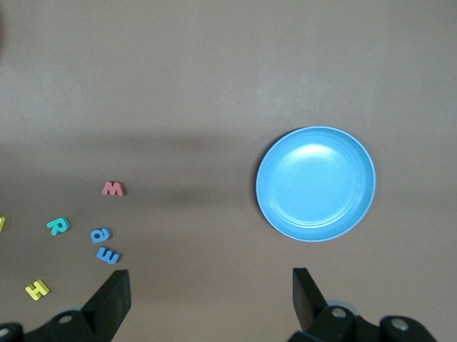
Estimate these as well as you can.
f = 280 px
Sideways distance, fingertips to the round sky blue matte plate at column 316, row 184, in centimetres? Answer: right 16.5 centimeters
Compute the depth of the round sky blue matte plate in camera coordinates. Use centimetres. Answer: approx. 48.2 centimeters
